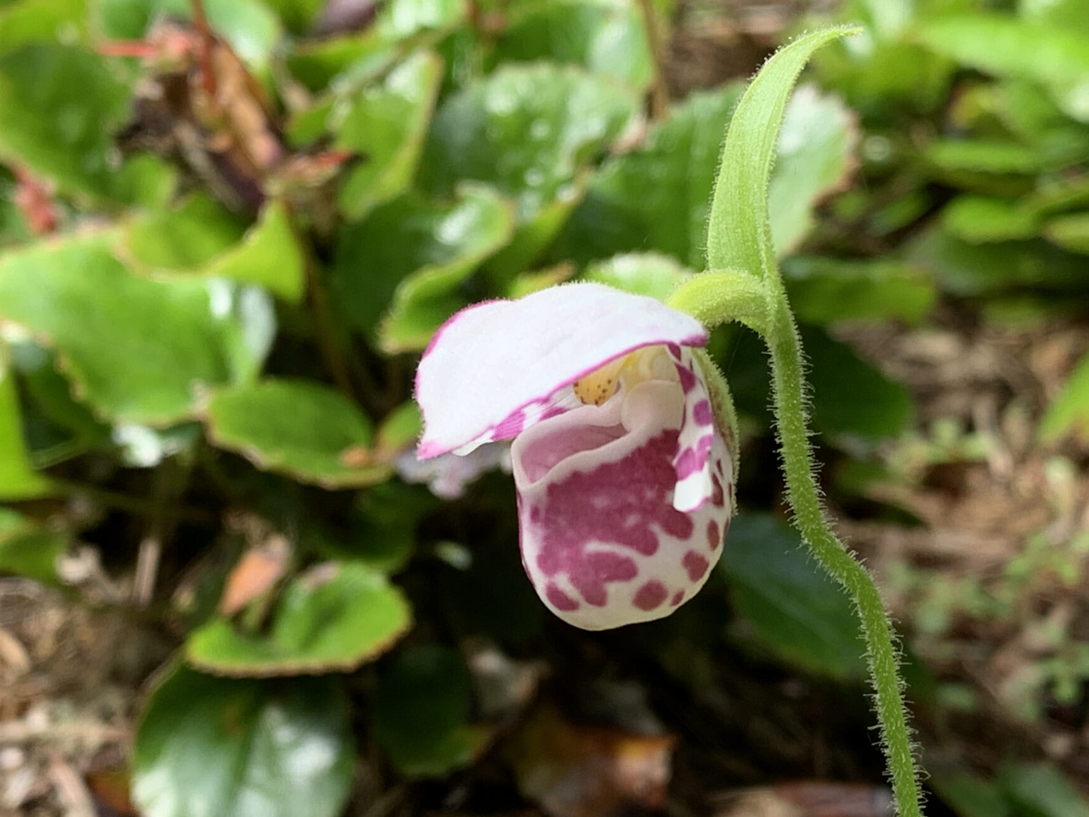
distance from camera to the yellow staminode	15 centimeters
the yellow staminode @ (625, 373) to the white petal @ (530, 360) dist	2 centimeters
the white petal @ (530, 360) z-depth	13 centimeters
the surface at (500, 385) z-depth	13 centimeters
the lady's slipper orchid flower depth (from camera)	15 centimeters
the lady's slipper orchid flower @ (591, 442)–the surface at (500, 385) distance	2 centimeters
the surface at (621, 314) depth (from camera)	13 centimeters
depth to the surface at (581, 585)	14 centimeters
